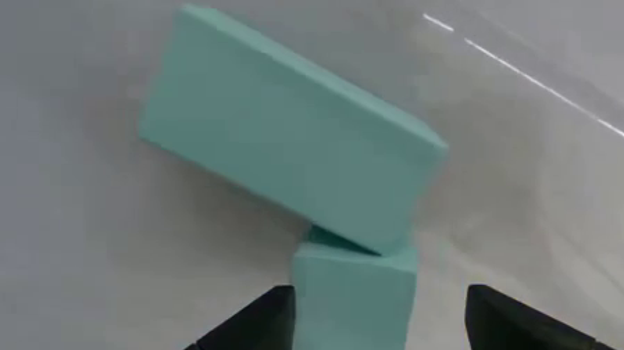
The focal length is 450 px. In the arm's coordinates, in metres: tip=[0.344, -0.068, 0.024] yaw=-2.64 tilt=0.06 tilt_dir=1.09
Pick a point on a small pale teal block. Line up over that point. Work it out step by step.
Small pale teal block: at (353, 309)
Spot straight below the gripper: (389, 305)
Offset right in the image ≈ -0.009 m
Offset up in the image ≈ -0.001 m
Image right, in the arm's axes = (cos(yaw), sin(yaw)) = (cos(-2.64), sin(-2.64)) = (-0.877, -0.481)
Image up, in the arm's axes = (-sin(yaw), cos(yaw)) = (0.481, -0.877)
Move = offset right × image right + offset up × image up = -0.009 × (-0.877, -0.481) + (-0.001) × (0.481, -0.877) = (0.007, 0.005) m
Goal = tip + move = (0.344, -0.068) + (0.007, 0.005) = (0.351, -0.063) m
Distance to move = √(0.007² + 0.005²) = 0.009 m
Already lined up (within 0.02 m)? 0.009 < 0.02, so yes
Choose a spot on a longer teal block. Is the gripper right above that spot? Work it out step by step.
Longer teal block: at (288, 125)
Spot straight below the gripper: (389, 305)
Offset right in the image ≈ -0.023 m
Offset up in the image ≈ 0.043 m
Image right, in the arm's axes = (cos(yaw), sin(yaw)) = (cos(-2.64), sin(-2.64)) = (-0.877, -0.481)
Image up, in the arm's axes = (-sin(yaw), cos(yaw)) = (0.481, -0.877)
Move = offset right × image right + offset up × image up = -0.023 × (-0.877, -0.481) + 0.043 × (0.481, -0.877) = (0.041, -0.027) m
Goal = tip + move = (0.344, -0.068) + (0.041, -0.027) = (0.385, -0.095) m
Distance to move = √(0.041² + (-0.027)²) = 0.049 m
Lined up (within 0.02 m)? 0.049 ≥ 0.02, so no
